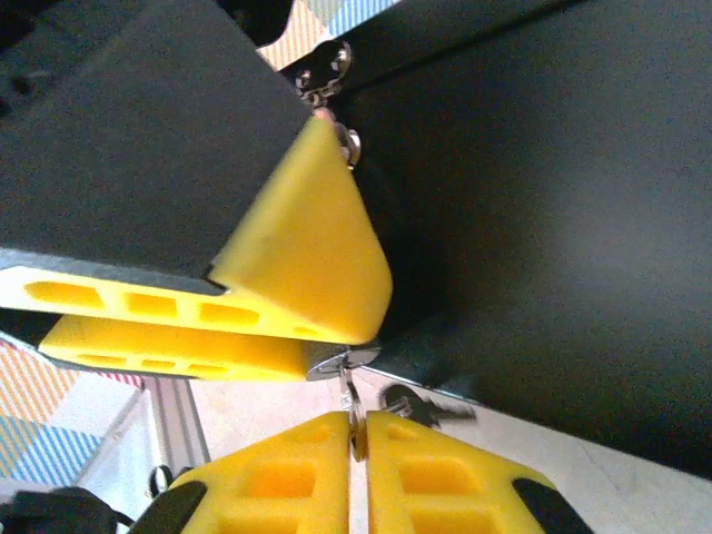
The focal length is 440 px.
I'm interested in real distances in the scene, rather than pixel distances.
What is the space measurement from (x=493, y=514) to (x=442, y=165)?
6.5 cm

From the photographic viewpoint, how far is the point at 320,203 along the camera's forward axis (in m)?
0.069

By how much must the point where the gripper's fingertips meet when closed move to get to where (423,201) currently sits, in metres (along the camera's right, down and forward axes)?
(0.015, -0.050, 0.004)

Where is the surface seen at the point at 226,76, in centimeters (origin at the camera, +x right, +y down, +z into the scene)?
(-1.9, -3.0, 6.7)

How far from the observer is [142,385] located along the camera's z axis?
0.588 m

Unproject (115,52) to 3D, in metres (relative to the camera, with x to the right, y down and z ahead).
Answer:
(-0.033, -0.030, 0.061)

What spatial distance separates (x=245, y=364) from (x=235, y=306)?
0.045 m

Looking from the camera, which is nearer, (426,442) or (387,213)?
(426,442)

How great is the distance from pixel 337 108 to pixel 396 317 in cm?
5.6

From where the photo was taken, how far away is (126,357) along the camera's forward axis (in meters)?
0.096

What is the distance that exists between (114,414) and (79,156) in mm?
645

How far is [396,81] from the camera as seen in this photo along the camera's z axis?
0.324ft

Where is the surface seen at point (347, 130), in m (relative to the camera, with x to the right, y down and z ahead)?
(-0.001, -0.035, 0.111)

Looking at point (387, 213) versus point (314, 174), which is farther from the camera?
point (387, 213)

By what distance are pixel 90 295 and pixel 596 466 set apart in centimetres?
21.7

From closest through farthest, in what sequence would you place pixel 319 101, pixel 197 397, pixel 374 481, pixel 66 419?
pixel 374 481 < pixel 319 101 < pixel 197 397 < pixel 66 419

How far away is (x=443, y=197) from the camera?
0.306 feet

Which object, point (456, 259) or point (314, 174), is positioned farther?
point (456, 259)

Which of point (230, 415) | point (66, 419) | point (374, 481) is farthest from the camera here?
point (66, 419)

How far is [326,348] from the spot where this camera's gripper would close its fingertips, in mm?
19

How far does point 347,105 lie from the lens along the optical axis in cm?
11.1

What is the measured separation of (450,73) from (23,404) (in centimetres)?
64.4

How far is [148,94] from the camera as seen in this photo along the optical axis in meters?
0.061

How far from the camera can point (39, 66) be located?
0.062 meters

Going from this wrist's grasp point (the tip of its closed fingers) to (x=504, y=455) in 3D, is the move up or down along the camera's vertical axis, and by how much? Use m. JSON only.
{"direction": "down", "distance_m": 0.062}

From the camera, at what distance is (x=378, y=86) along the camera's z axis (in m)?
0.103

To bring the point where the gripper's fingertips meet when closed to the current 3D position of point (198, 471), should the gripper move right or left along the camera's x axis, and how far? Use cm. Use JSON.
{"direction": "left", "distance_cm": 2.5}
